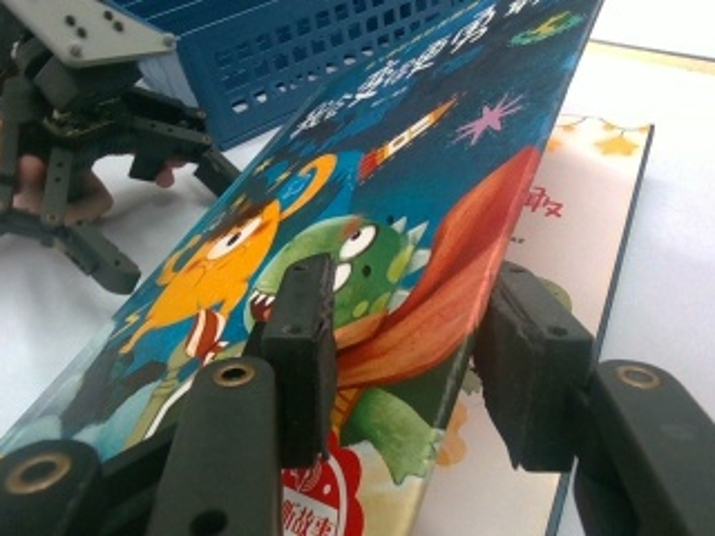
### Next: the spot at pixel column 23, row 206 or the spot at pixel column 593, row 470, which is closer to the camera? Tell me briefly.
The spot at pixel column 593, row 470.

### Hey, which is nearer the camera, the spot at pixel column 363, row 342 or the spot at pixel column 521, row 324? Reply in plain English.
The spot at pixel column 521, row 324, by the look of it.

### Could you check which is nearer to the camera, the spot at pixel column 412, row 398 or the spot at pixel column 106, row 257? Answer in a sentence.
The nearer one is the spot at pixel column 412, row 398.

